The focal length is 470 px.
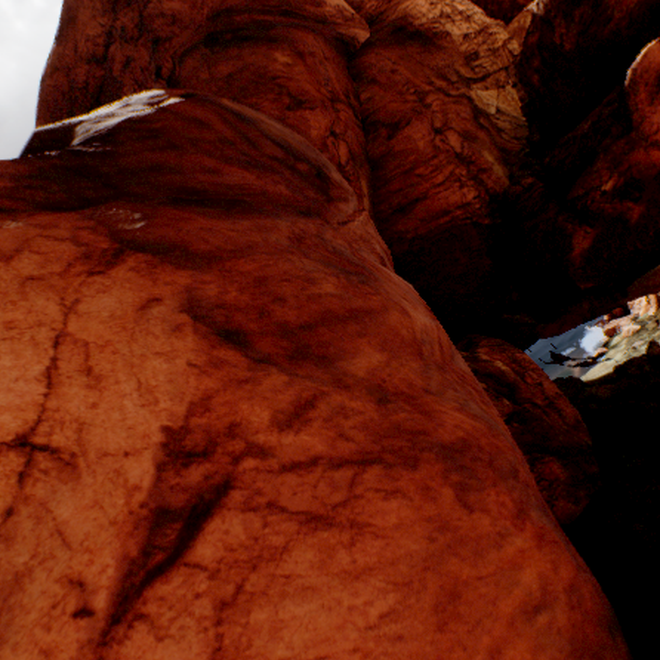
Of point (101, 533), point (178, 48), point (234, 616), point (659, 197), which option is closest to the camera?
point (234, 616)

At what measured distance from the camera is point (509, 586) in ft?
21.9

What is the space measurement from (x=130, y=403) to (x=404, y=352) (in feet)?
15.4

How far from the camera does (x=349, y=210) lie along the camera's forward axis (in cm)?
1286

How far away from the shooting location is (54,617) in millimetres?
5721

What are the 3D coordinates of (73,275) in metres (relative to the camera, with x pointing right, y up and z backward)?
(-3.97, 0.85, -7.59)

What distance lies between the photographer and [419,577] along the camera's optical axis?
20.6 ft

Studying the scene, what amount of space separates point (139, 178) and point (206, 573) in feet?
25.5

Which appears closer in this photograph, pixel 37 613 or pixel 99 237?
pixel 37 613

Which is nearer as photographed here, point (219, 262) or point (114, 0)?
point (219, 262)

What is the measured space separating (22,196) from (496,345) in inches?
599

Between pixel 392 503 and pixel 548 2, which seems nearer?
pixel 392 503

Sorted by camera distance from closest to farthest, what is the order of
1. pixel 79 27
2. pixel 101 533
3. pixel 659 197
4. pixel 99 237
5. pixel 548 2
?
pixel 101 533, pixel 99 237, pixel 659 197, pixel 548 2, pixel 79 27

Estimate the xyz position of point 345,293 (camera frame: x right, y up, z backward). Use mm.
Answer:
(303, 649, -8406)

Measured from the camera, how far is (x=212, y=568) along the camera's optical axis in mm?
5976

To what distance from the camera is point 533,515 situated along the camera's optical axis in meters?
7.63

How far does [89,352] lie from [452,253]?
15.9 metres

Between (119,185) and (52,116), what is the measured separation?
23.9m

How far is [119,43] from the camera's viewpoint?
23.1 meters

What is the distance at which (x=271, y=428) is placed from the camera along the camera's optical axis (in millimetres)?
6828

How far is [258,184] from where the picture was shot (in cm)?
1089

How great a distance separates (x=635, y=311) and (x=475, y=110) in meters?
41.1

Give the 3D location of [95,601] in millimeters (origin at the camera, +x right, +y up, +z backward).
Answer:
(-2752, -3208, -5778)
